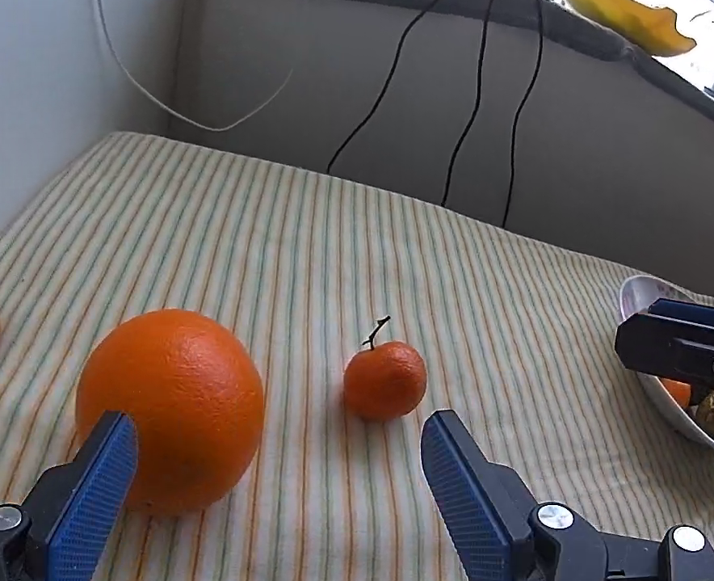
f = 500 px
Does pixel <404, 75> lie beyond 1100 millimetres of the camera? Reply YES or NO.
NO
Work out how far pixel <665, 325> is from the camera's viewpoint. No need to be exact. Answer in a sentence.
I'd estimate 140 millimetres.
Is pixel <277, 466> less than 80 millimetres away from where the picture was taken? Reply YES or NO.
NO
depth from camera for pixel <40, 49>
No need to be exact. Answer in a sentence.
The camera is 214 millimetres from pixel <40, 49>.
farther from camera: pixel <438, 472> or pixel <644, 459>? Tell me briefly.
Looks like pixel <644, 459>.
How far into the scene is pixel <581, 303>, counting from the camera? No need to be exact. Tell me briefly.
Looks like 358 millimetres.
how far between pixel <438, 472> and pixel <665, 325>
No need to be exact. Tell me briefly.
Best guess: 94 millimetres.
